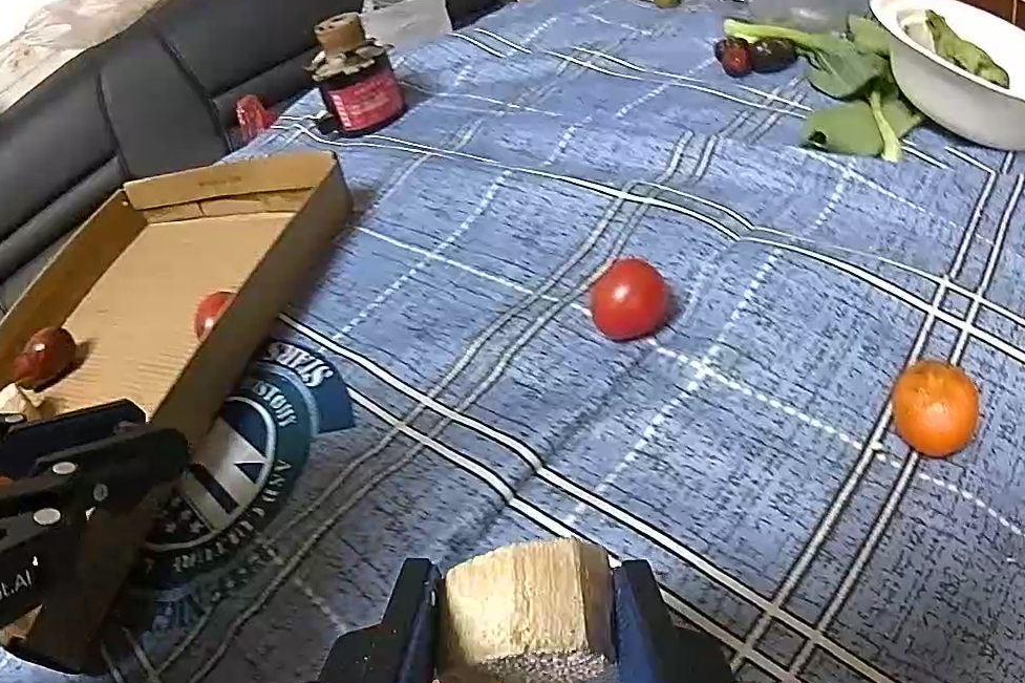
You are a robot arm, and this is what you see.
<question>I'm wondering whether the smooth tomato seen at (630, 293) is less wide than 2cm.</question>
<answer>no</answer>
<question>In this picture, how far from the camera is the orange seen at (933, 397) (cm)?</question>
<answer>Looks like 17.8cm.</answer>
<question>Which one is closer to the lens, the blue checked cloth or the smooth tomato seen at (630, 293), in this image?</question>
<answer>That's the blue checked cloth.</answer>
